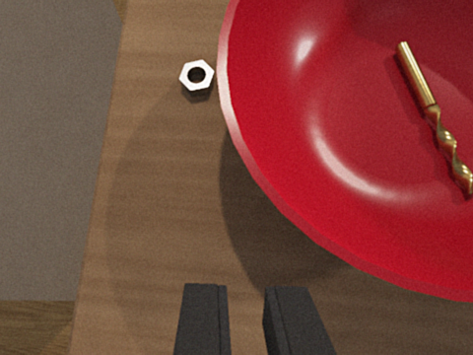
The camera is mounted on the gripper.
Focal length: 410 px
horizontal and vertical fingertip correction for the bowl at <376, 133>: 0.059 meters to the right / 0.018 meters up
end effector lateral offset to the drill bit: 0.078 meters to the right
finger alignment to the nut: 0.014 meters to the left / 0.039 meters up
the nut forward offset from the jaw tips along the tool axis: 0.108 meters
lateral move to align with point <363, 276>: 0.050 meters to the right
